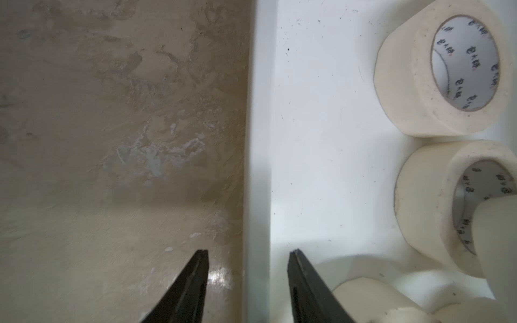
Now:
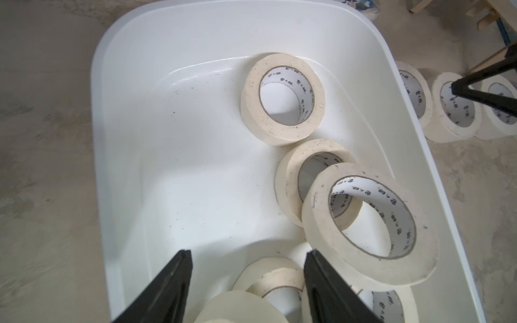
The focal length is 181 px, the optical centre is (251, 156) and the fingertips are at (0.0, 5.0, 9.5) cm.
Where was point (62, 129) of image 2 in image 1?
[60, 29]
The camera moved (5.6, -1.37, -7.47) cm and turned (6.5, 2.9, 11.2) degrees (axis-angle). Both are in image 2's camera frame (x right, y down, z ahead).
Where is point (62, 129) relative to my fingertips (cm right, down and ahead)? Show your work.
In image 1: (60, 29)
Lens distortion: small, but non-square pixels can throw off triangulation
Estimated depth ≈ 20.9 cm
Right of the camera = (x - centre x) * depth / focal length = (62 - 251) * 20.9 / 181 = -21.8 cm
Down from the camera = (y - centre y) * depth / focal length = (129 - 156) * 20.9 / 181 = -3.1 cm
From the fingertips = (right, down, depth) - fingertips = (-21.8, -3.1, 20.9) - (0.0, 5.0, 9.5) = (-21.8, -8.1, 11.4) cm
Between the fingers? no
